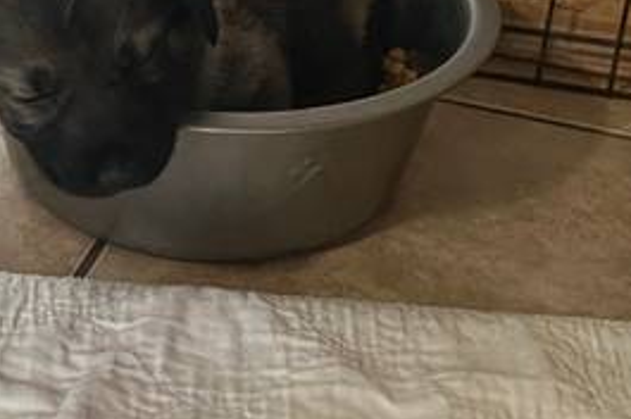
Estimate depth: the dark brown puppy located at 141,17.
I'd say 110.9 cm.
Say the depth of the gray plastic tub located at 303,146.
It's about 112.9 cm away.
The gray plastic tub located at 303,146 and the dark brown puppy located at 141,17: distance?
Approximately 10.7 cm.
